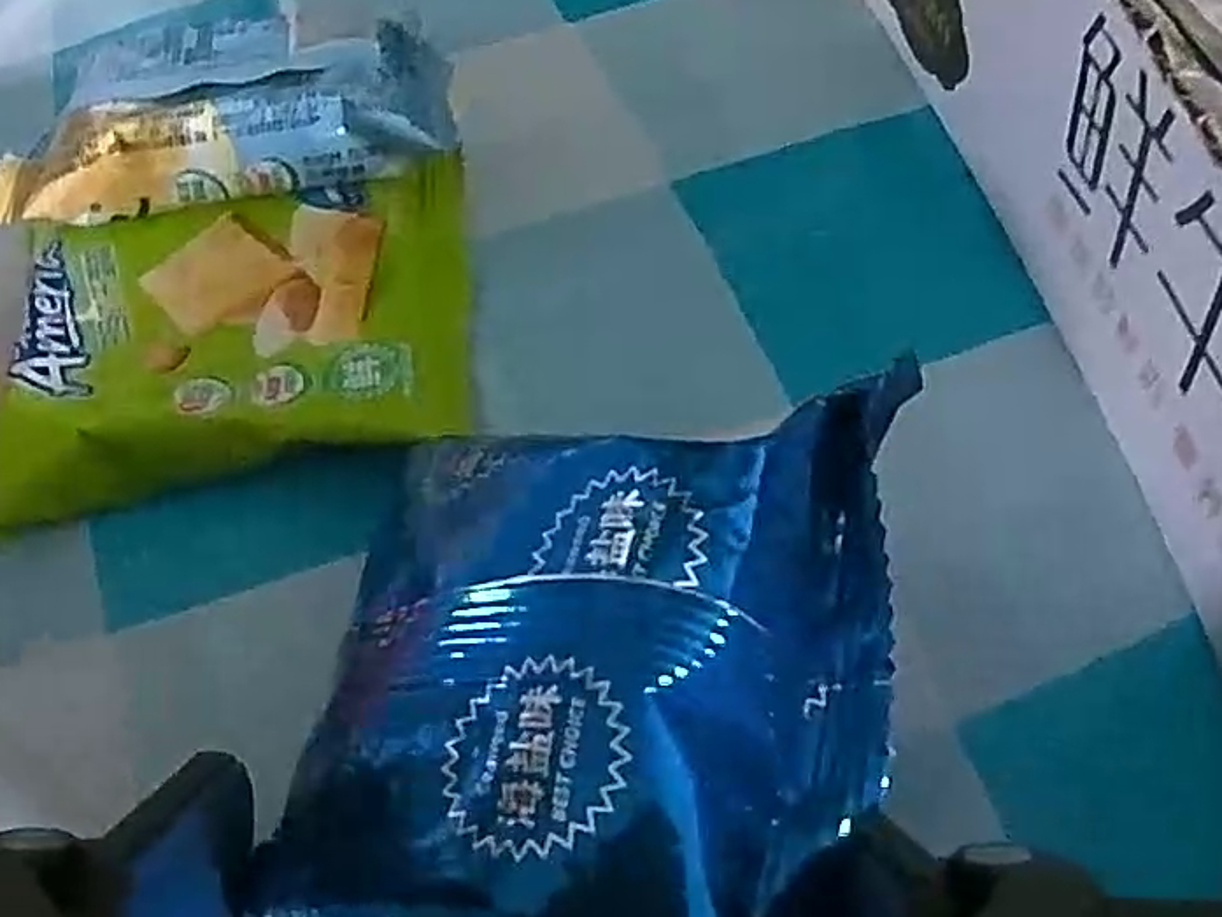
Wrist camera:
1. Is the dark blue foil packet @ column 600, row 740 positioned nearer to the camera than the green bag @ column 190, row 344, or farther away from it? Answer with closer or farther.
closer
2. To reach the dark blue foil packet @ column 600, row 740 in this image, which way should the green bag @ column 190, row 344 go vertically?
down
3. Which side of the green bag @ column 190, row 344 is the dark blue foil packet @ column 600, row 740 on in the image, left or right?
right
